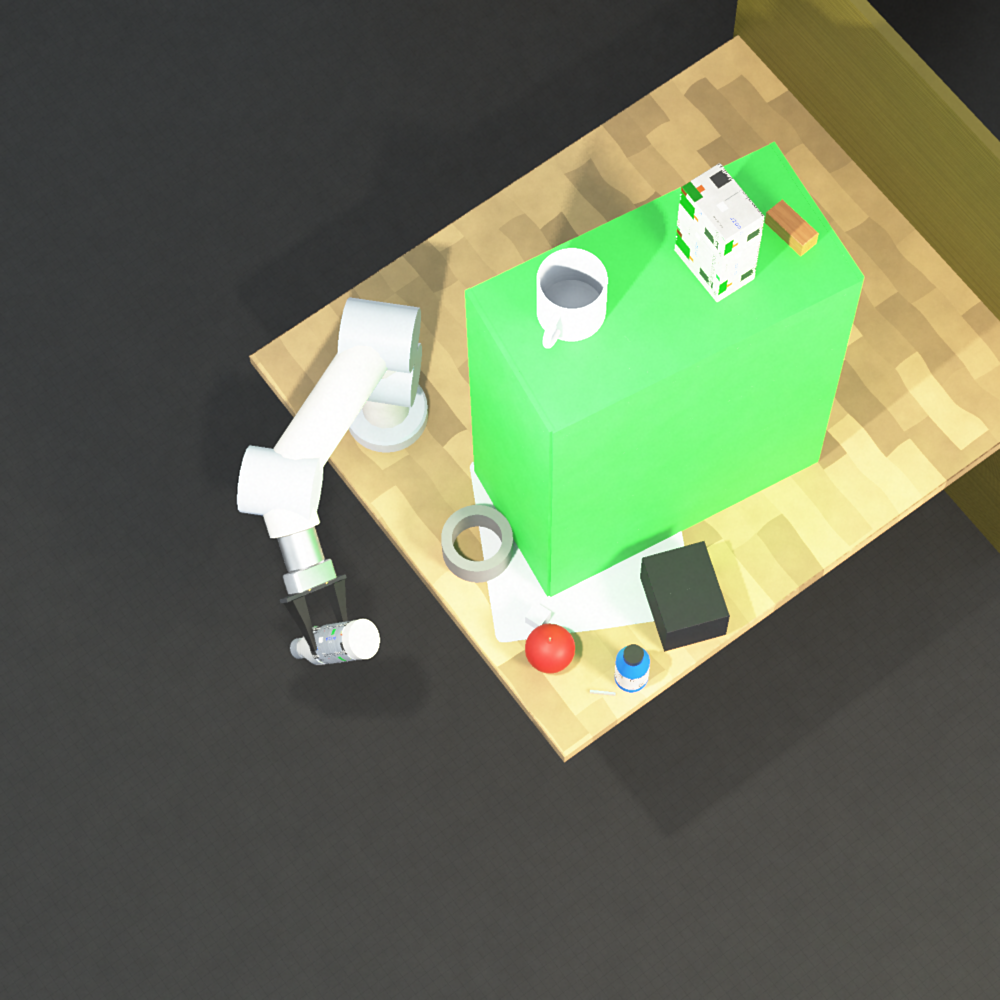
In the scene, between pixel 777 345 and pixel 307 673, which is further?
pixel 307 673

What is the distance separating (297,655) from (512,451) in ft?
1.53

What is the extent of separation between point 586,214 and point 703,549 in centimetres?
64.0

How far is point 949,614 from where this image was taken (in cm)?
469.4

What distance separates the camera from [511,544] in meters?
3.99

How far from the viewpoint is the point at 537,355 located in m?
3.49

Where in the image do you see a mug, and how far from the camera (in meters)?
(571, 295), 3.520 meters

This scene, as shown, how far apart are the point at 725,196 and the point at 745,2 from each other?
3.288 ft

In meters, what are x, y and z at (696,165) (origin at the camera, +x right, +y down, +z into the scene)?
(0.318, -0.541, 4.293)

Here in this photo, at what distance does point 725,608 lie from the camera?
3908 mm

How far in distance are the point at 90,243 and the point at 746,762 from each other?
1573 millimetres

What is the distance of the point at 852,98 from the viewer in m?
4.16

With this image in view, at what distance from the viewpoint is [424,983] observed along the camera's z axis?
4452mm

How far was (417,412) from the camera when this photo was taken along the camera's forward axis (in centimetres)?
409.0

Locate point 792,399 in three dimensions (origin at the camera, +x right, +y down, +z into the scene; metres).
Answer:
(0.417, -0.143, 3.789)

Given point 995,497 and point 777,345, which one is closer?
point 777,345

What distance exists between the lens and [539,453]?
11.705ft

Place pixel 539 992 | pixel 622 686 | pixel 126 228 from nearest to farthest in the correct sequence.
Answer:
pixel 622 686
pixel 539 992
pixel 126 228

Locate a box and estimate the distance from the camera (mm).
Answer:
[718,232], 3365 mm
